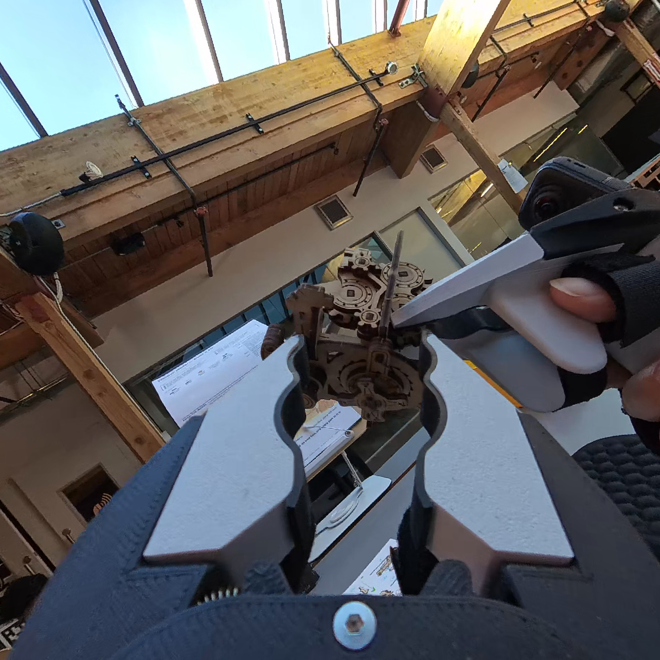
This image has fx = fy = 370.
<question>What's the distance from my viewpoint to the brown laser-cut wooden gear model @ (357, 348) (metres)?</question>
<answer>Maybe 0.14 m.</answer>
<question>If I'm looking through this camera, how far away is point (476, 135) (metres)?</question>
<answer>Somewhere near 4.64 m.</answer>
<question>How far apart are the brown laser-cut wooden gear model @ (357, 348) and point (476, 135) in real space, point to point (metres)?</question>
<answer>Close to 5.38 m.</answer>
<question>What is the direct line distance between point (636, 465) and point (130, 213) (metres)?</question>
<answer>That's roughly 3.77 m.</answer>
<question>What's the depth to point (636, 465) (metres)?</question>
<answer>Looks like 0.27 m.</answer>
